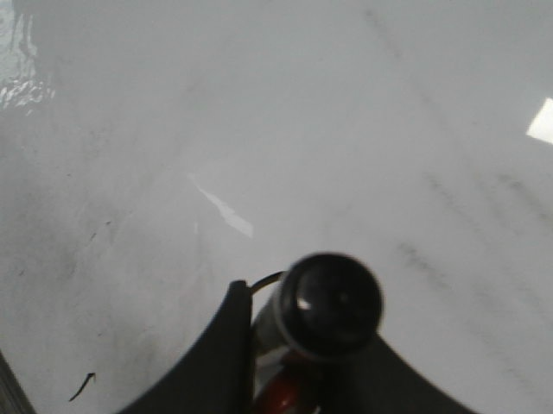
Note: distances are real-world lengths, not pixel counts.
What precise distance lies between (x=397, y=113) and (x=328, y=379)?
0.140 metres

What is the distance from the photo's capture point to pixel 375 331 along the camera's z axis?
6.0 centimetres

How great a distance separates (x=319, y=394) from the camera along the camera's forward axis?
0.274ft

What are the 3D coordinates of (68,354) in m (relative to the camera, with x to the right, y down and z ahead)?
(-0.104, 0.077, 0.210)

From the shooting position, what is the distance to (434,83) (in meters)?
0.190

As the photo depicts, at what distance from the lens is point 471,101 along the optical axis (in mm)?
184

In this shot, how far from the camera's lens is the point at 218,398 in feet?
0.214

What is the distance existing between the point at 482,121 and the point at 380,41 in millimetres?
59

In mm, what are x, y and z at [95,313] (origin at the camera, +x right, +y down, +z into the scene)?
(-91, 57, 210)

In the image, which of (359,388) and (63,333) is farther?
(63,333)

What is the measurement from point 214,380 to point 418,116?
6.05 inches

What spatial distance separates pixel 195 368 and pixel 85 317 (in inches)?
6.43

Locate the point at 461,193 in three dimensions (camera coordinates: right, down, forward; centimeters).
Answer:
(7.6, -0.2, 17.8)

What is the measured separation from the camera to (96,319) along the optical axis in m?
0.209

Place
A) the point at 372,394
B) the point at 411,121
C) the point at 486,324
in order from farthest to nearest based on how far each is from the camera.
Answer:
the point at 411,121 → the point at 486,324 → the point at 372,394

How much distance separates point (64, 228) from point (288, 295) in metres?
0.198

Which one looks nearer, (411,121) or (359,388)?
(359,388)

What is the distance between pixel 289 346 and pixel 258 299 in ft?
0.399

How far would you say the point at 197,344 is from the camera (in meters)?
0.079

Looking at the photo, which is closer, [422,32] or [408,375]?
[408,375]

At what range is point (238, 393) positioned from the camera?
0.070 metres

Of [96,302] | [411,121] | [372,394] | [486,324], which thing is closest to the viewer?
[372,394]

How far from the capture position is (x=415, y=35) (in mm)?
196
